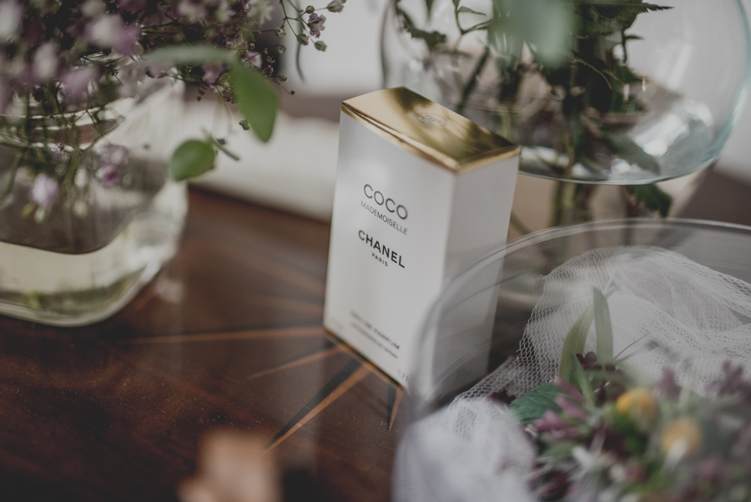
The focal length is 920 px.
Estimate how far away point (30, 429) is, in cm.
42.1
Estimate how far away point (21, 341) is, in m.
0.47
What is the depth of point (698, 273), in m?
0.43
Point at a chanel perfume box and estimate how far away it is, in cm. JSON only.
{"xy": [409, 218], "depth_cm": 42.0}
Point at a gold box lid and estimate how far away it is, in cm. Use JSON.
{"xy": [428, 129], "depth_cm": 41.5}
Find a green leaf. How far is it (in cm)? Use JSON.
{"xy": [191, 54], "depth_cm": 34.0}
